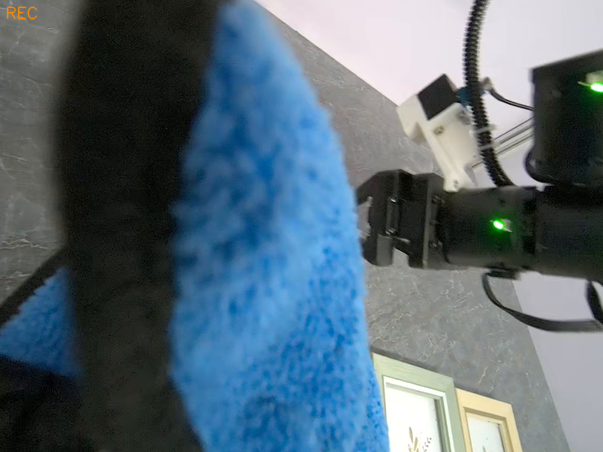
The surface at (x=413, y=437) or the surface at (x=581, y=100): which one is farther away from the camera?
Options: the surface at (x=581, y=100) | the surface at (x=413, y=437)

the surface at (x=413, y=437)

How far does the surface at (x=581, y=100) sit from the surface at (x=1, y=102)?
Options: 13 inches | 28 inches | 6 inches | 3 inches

13 inches

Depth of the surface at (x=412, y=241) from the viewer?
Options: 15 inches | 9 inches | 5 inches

9 inches

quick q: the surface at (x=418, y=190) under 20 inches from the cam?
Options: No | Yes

Yes

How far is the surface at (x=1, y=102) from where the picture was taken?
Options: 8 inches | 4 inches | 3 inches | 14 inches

8 inches

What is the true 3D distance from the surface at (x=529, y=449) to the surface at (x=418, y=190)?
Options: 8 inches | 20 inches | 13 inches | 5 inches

20 inches

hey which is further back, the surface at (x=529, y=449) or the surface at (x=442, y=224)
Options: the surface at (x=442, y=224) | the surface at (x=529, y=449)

the surface at (x=529, y=449)

